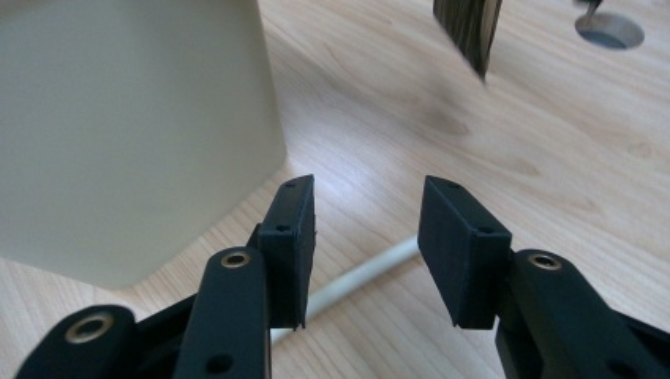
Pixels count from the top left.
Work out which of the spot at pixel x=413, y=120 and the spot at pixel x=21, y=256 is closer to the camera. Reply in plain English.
The spot at pixel x=21, y=256.
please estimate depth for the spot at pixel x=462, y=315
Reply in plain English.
3.2 inches or so.
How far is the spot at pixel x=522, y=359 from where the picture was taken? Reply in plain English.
About 2.5 inches.
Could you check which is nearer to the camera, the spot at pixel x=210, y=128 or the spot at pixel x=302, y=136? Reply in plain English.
The spot at pixel x=210, y=128 is closer.
